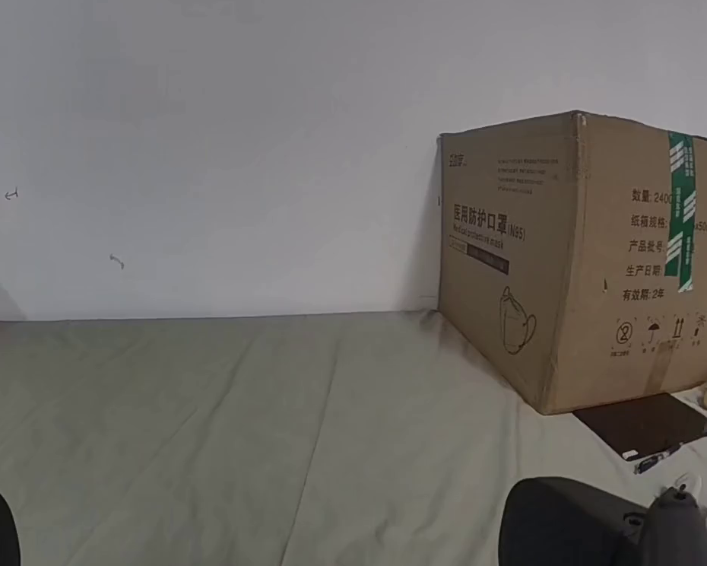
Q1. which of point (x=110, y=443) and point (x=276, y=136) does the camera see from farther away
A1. point (x=276, y=136)

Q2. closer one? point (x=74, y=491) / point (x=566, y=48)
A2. point (x=74, y=491)

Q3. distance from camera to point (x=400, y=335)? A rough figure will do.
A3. 1.05 metres

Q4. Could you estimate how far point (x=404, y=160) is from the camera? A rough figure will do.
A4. 1.16 metres

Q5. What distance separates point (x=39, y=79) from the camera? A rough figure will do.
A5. 0.91 metres

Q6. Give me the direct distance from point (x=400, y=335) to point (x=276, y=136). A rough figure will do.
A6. 0.60 metres

